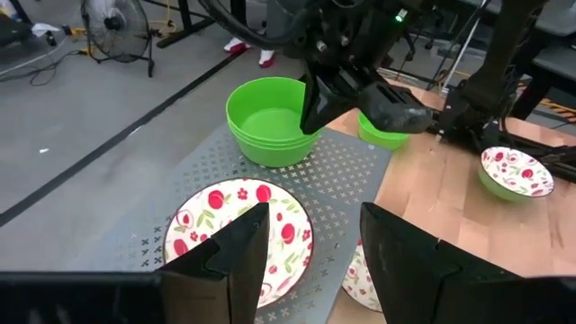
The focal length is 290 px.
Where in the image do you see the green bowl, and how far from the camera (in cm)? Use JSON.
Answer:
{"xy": [266, 117], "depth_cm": 40.1}

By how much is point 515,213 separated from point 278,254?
51.0cm

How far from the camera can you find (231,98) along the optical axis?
1.189 ft

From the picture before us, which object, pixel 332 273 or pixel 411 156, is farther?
pixel 411 156

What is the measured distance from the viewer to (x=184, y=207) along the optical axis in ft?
0.819

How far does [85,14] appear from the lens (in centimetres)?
206.5

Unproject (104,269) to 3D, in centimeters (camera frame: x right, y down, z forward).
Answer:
(-16.9, 9.5, 26.2)

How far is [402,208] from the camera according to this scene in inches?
20.77

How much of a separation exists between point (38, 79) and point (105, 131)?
89.7cm

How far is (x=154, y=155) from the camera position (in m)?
1.704

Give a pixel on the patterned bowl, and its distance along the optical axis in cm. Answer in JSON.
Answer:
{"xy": [515, 172], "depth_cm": 56.9}

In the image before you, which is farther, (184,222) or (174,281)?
(184,222)

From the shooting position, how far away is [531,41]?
845 mm

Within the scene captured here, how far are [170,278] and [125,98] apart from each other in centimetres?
237.6

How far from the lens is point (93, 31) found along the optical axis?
7.035 ft

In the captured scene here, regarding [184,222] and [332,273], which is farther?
[332,273]

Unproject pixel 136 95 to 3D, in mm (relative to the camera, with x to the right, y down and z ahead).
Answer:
(-1111, -502, 2086)

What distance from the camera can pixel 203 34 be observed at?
2822 mm

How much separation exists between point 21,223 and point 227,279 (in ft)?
5.948
